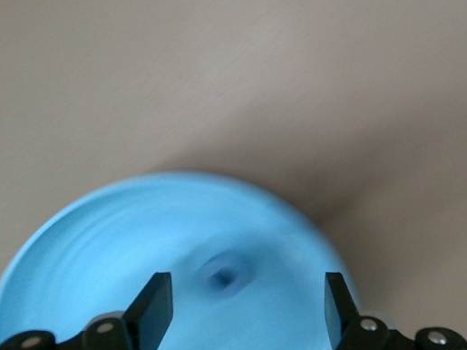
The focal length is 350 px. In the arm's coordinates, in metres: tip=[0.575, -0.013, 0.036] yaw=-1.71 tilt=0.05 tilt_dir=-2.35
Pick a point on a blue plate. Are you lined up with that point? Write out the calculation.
Blue plate: at (186, 267)
Spot straight below the gripper: (249, 255)
Error right in the image ≈ -0.036 m
Error up in the image ≈ -0.006 m
Image right, in the arm's axes = (cos(yaw), sin(yaw)) = (cos(-1.71), sin(-1.71)) = (-0.139, -0.990)
Image up, in the arm's axes = (-sin(yaw), cos(yaw)) = (0.990, -0.139)
Move = error right × image right + error up × image up = -0.036 × (-0.139, -0.990) + (-0.006) × (0.990, -0.139) = (-0.001, 0.036) m
Target = tip + move = (0.575, -0.013) + (-0.001, 0.036) = (0.574, 0.023) m
Distance to move = √((-0.001)² + 0.036²) = 0.036 m
Lined up (within 0.02 m)? 0.036 ≥ 0.02, so no
